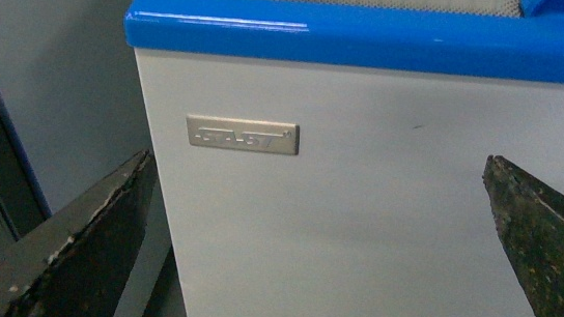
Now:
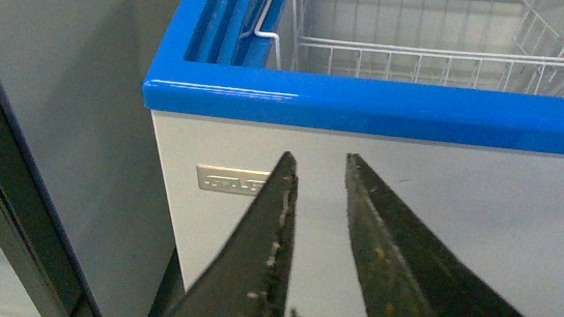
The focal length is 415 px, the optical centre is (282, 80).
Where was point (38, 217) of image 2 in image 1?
[30, 213]
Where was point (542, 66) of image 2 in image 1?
hidden
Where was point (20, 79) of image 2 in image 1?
[10, 68]
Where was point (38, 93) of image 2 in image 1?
[30, 84]
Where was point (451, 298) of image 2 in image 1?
on the gripper
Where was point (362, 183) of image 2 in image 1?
on the gripper
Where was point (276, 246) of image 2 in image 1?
on the gripper
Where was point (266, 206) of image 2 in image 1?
on the gripper
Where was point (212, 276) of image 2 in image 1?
on the gripper
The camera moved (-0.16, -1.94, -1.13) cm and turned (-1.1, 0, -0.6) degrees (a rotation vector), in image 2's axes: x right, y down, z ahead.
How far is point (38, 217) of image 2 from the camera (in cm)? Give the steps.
In image 1: (30, 213)
Lens distortion: small
With the camera's turn undone = (30, 213) rotated by (1.1, 0, 0.6) degrees = (30, 202)
Shift in y = 202 − 217 = -15 px
Pixels from centre = 202 − 80 = 122 px
Depth = (focal length × move down − pixels from centre × move ahead) ÷ shift = (415 × (-1.94) − 122 × (-1.13)) ÷ (-15) = (-805.1 − (-137.86)) ÷ (-15) = -667.24 ÷ (-15) = 44.5 cm
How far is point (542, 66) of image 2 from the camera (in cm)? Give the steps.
In image 1: hidden, so can't triangulate
Depth by eye ≈ 56.4 cm
